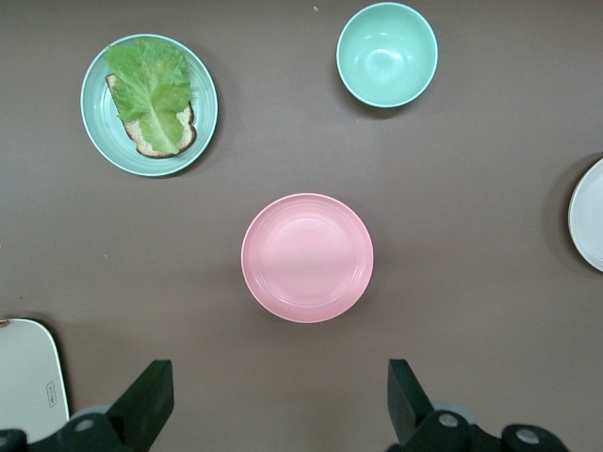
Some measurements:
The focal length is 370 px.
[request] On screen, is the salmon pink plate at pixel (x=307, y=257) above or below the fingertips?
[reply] above
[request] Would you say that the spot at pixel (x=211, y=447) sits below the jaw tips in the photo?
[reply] yes
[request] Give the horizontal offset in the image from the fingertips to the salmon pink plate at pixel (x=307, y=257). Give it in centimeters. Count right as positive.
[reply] 1.4
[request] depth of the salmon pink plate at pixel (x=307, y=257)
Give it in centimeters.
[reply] 57.1
